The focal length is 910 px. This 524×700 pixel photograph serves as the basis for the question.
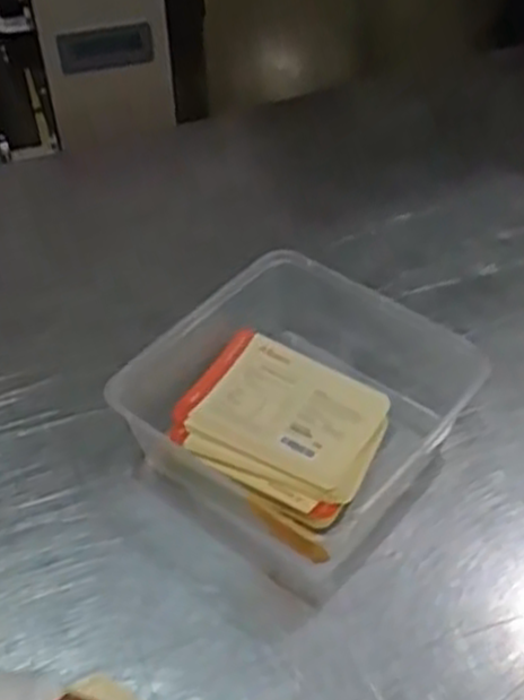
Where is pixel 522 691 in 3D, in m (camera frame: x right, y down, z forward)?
(0.155, 0.203, 0.521)

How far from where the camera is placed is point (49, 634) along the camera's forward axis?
55.5 cm

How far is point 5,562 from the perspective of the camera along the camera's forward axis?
0.59 m

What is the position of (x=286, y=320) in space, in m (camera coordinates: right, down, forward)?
(0.020, -0.023, 0.728)

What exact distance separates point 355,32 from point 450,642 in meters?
1.08

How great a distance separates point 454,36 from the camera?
55.41 inches

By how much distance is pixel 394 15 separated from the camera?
1.41 m

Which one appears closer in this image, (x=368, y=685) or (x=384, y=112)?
(x=368, y=685)

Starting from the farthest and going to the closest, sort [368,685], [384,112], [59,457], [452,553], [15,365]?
1. [384,112]
2. [15,365]
3. [59,457]
4. [452,553]
5. [368,685]

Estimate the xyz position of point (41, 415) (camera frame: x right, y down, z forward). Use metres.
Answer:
(-0.161, 0.048, 0.668)

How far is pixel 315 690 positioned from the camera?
0.53 metres

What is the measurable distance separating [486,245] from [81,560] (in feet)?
1.40

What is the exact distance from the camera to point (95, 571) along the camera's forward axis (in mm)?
584

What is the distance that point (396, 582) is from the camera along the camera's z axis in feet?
1.87

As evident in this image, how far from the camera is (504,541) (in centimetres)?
59.2

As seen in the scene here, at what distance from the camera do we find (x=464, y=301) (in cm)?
73.9

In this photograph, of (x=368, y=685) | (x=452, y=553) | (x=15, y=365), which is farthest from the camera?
(x=15, y=365)

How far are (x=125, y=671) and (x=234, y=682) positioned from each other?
66mm

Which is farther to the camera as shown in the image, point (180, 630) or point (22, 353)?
point (22, 353)

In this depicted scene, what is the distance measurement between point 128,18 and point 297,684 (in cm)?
72.9

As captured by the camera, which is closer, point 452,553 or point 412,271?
point 452,553

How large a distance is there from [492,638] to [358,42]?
108.5 cm

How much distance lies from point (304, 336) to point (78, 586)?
0.28 meters
